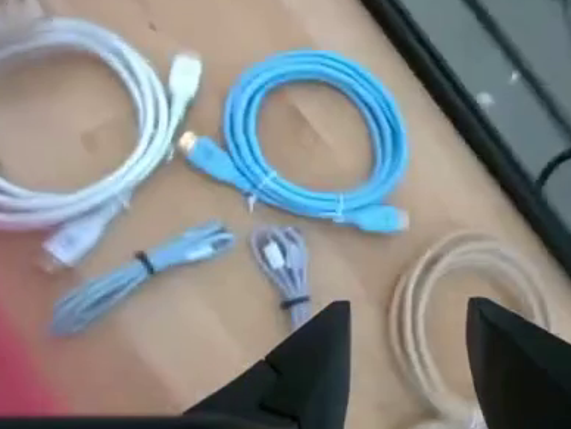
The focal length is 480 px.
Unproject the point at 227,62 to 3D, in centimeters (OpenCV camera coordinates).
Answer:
(-4.2, -11.4, 37.7)

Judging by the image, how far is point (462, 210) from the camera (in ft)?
1.244

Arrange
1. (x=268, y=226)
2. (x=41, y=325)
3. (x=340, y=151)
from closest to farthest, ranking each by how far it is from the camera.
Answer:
(x=41, y=325), (x=268, y=226), (x=340, y=151)

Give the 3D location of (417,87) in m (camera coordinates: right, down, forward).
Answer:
(0.115, -0.110, 0.406)

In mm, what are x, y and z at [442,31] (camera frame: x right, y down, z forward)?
(518, -603, 1533)

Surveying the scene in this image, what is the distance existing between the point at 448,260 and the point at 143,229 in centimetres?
21.7

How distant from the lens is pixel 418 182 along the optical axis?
0.378 metres

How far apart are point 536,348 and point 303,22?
37.7 cm

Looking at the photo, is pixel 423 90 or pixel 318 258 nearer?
pixel 318 258

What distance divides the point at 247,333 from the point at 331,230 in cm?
9.5

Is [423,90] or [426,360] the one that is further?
[423,90]

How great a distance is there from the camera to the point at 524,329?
0.262 feet

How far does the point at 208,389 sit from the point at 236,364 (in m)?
0.022

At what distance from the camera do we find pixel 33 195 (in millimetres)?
312

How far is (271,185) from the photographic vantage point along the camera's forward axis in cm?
33.3

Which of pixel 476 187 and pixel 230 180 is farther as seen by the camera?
pixel 476 187

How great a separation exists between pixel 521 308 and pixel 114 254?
12.07 inches

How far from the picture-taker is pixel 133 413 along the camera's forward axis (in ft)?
0.960

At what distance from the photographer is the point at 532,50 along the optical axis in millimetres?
1594

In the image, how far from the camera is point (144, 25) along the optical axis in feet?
1.221

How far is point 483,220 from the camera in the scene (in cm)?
38.0

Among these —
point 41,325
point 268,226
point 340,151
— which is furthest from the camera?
point 340,151
